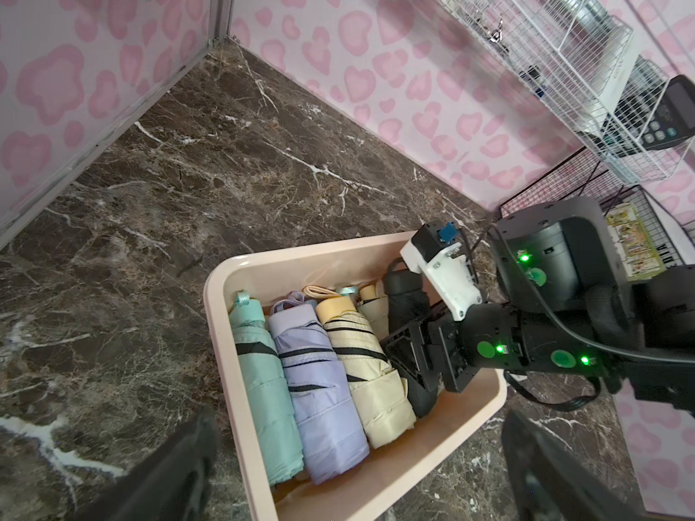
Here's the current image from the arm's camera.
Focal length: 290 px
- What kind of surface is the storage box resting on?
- It is resting on a dark brown marble-patterned surface with pale veins.
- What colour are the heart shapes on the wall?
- The heart shapes on the wall are pink.
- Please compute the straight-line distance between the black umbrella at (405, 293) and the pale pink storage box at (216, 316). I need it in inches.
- 7.6 in.
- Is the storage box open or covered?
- The storage box is open at the top.
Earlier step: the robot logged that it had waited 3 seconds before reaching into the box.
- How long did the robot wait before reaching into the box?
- The robot waited 3 seconds before reaching into the box.
